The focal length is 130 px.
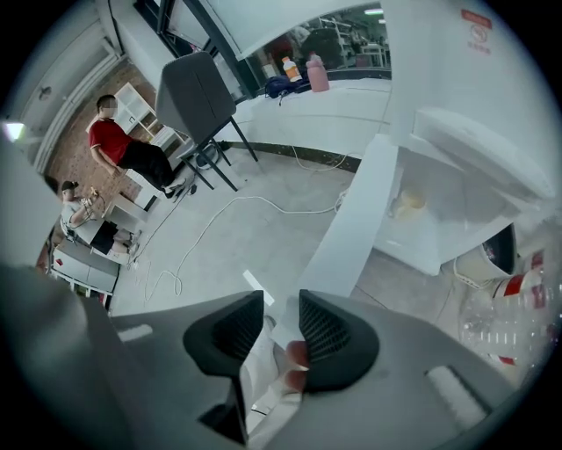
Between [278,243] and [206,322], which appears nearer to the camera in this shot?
[206,322]

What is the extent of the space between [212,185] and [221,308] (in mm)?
1338

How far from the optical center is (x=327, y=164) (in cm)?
69.1

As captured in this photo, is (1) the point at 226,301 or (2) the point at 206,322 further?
(1) the point at 226,301

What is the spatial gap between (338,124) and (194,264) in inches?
43.13

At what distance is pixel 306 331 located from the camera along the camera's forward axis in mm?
91

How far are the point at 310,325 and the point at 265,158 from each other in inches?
43.57

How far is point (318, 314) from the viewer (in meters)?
0.078

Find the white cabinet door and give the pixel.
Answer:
(359, 219)

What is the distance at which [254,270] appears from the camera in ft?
1.896

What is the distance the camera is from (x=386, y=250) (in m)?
0.364

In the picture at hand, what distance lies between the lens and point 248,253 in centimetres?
63.1

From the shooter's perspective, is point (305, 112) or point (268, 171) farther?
point (268, 171)

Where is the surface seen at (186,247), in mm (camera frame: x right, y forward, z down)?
(-713, 879, 170)

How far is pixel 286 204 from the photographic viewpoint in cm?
68.4

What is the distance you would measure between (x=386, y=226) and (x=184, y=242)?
125.2 centimetres

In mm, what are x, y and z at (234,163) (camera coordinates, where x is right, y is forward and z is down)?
(-447, 1199, -613)

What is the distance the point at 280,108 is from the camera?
1.836 ft
